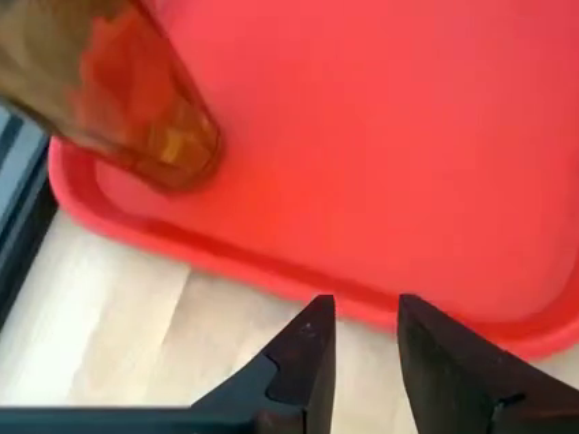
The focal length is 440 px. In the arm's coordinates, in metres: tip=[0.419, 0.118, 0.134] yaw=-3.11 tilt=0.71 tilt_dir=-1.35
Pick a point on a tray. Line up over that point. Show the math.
Tray: pixel (441, 119)
Where the gripper would land: (386, 365)
Error right in the picture ≈ 0.041 m
Error up in the picture ≈ 0.143 m
Picture right, in the arm's axes = (cos(yaw), sin(yaw)) = (cos(-3.11), sin(-3.11)) = (-1.000, -0.032)
Picture up, in the arm's axes = (-sin(yaw), cos(yaw)) = (0.032, -1.000)
Move = error right · picture right + error up · picture up = 0.041 · (-1.000, -0.032) + 0.143 · (0.032, -1.000) = (-0.036, -0.144) m
Target = tip + move = (0.419, 0.118) + (-0.036, -0.144) = (0.383, -0.026) m
Length of the move = √((-0.036)² + (-0.144)²) = 0.148 m
Already lined up (within 0.02 m)? 0.148 ≥ 0.02, so no
